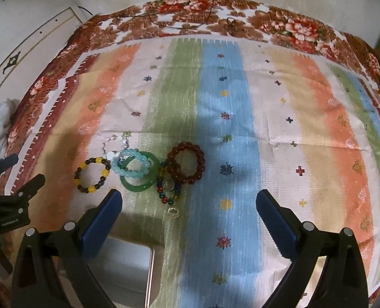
> At what distance from the camera does the brown floral blanket at (284, 21) appear? A rough figure will do. Say it as you would aloud.
forty-eight centimetres
> In this image, which is closer: the striped cloth at (225, 123) or the silver metal tin at (131, 270)?
the silver metal tin
> How far is the spot at (202, 14) from me, looking through this camera? A rough figure will do. Say it as you would aloud.
fifty-six centimetres
> What's the z-distance of the spot at (234, 110) from the camera? A rough figure will do. Say it as you would aloud.
thirty-two centimetres
> i need the depth for the spot at (317, 134)
A rough figure will do. Say it as you would aloud.
twenty-eight centimetres
